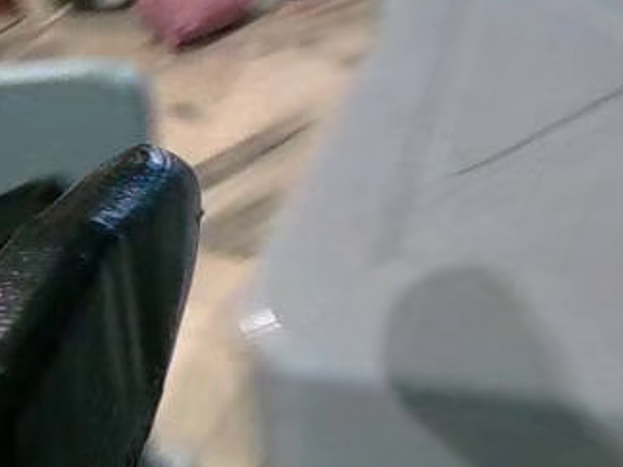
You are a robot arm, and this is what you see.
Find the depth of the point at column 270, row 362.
15.8cm.

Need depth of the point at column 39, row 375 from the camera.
6.5cm.

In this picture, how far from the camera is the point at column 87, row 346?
7.2cm.

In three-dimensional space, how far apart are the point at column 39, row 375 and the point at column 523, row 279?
12.0cm.

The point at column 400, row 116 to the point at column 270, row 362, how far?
9.6cm.

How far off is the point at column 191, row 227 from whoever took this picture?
10.2cm.

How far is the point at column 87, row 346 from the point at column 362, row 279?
10.3cm.

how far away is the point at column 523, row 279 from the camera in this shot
16.5cm.

